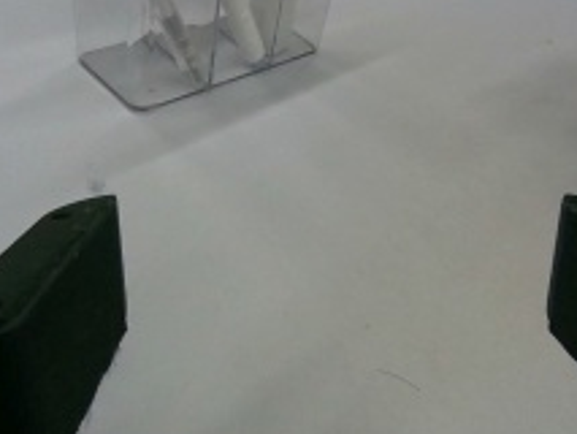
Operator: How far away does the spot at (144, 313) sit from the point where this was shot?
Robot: Approximately 7.9 in
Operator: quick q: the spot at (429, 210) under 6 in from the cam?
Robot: No
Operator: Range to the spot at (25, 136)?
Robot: Approximately 9.9 in
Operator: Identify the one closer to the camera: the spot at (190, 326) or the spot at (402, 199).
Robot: The spot at (190, 326)
